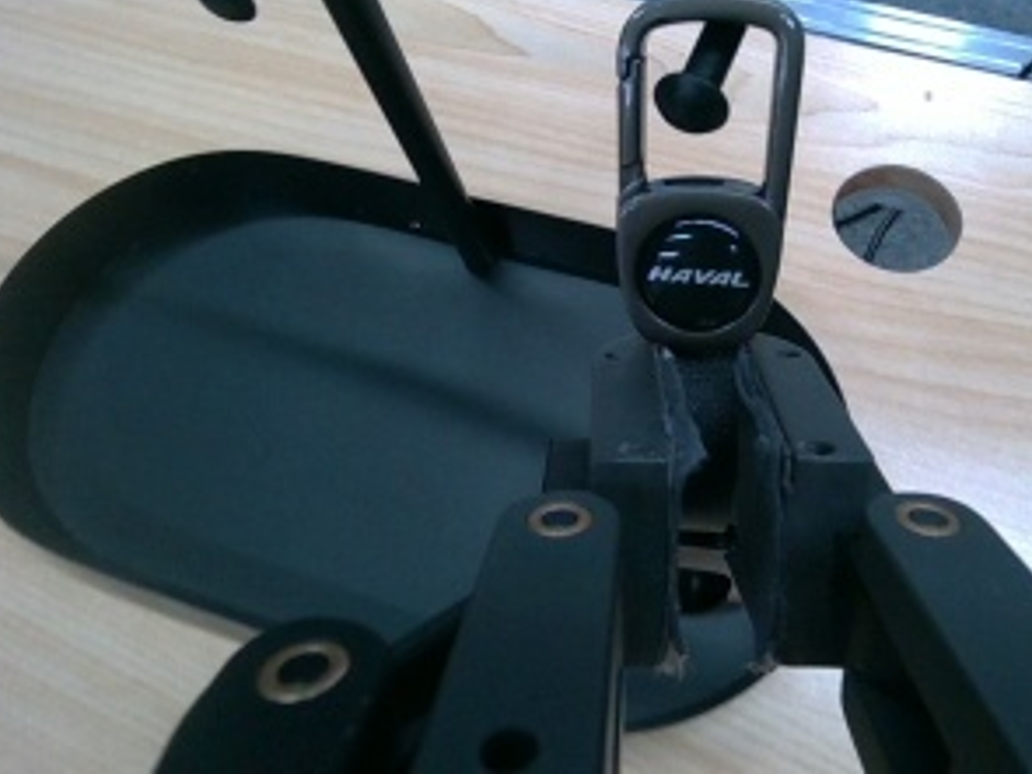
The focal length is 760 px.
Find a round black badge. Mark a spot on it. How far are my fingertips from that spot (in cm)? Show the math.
Where the fingertips would meet: pixel (692, 397), depth: about 11.2 cm
Round black badge: pixel (697, 257), depth: about 9.9 cm
Ahead = object depth - fingertip depth = 9.9 - 11.2 = -1.3 cm
Right of the fingertips: about 0.0 cm
Down from the fingertips: about -1.9 cm
Straight-line distance = sqrt(ahead^2 + right^2 + down^2) = sqrt((-1.3)^2 + 0.0^2 + (-1.9)^2) = 2.3 cm
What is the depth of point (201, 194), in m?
0.296
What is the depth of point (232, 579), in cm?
24.8
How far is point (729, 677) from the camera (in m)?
0.226
